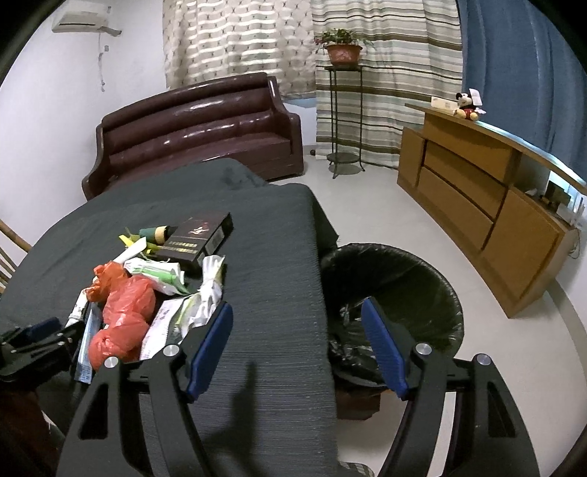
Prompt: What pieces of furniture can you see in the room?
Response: Table, sofa, plant stand, wooden cabinet

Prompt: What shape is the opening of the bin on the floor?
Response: Round

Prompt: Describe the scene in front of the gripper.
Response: A table with a dark cover holds a pile of mixed items, including crumpled wrappers and a dark box, with a bin on the floor beside it. Behind the table are a dark red sofa, a potted plant on a tall stand and patterned curtains. A wooden cabinet stands on the right, near a blue curtain.

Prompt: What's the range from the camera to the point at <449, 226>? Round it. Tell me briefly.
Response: Depth: 4 feet.

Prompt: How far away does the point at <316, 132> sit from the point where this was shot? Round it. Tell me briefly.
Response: Approximately 7 feet.

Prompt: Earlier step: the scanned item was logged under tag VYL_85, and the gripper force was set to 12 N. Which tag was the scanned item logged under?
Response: The scanned item was logged under tag VYL_85.

